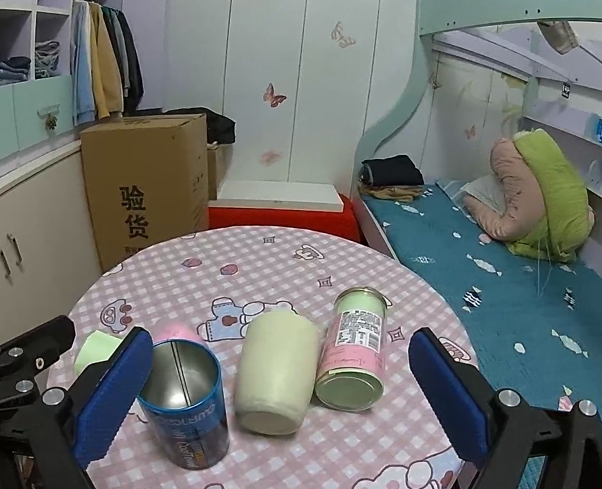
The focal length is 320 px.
**Question:** camera to point (510, 62) distance pls
**Answer:** 146.6 cm

**Question:** I'd like the distance from the camera to point (97, 173).
**Answer:** 101.7 cm

**Question:** Could you tell me how far apart point (411, 285) and point (426, 485) really are?
**Answer:** 33.5 cm

**Question:** distance from camera to point (411, 285)?
**Answer:** 51.1 cm

**Question:** Estimate how far from the lens point (185, 25) is.
**Answer:** 134.1 cm

**Question:** Point (510, 62) is how far from point (356, 229)?
**Answer:** 150.4 cm

